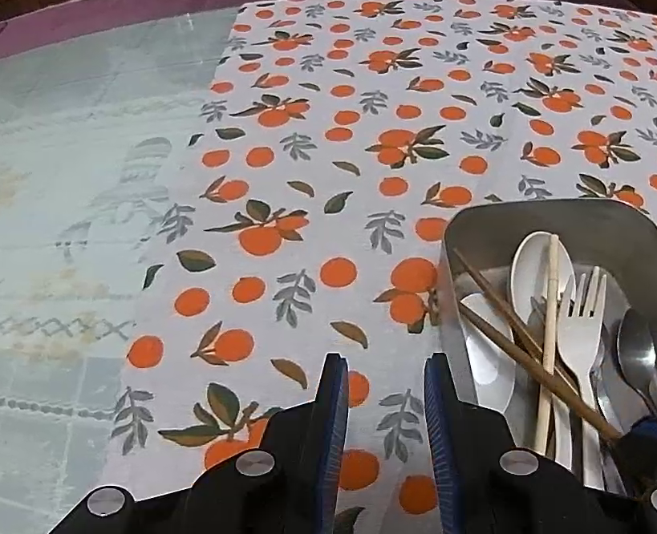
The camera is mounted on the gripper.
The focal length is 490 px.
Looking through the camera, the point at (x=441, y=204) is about 31.9 cm away.
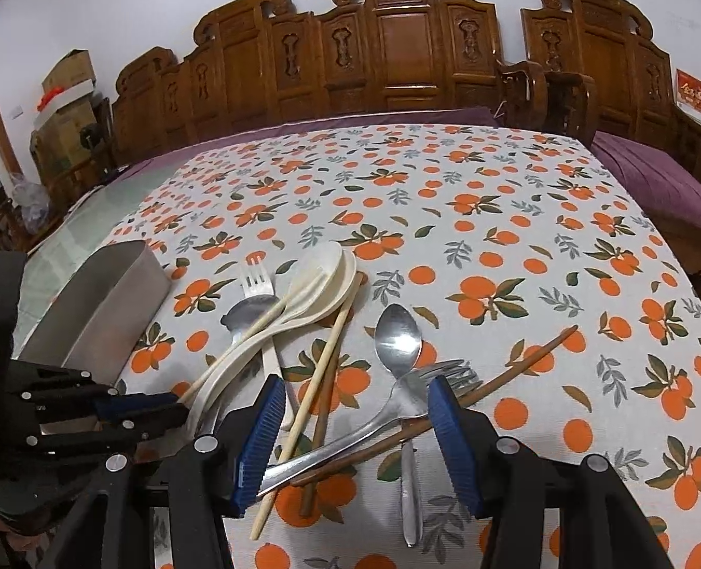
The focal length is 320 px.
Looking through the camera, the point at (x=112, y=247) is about 28.7 cm away.
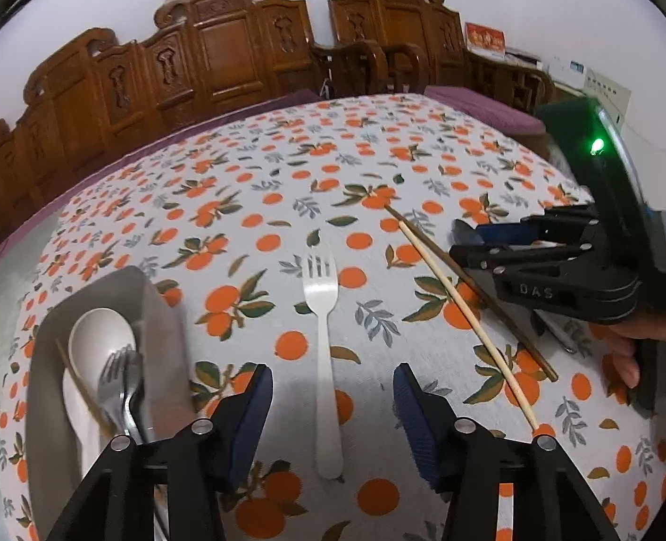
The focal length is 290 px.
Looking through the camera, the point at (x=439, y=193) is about 28.5 cm away.
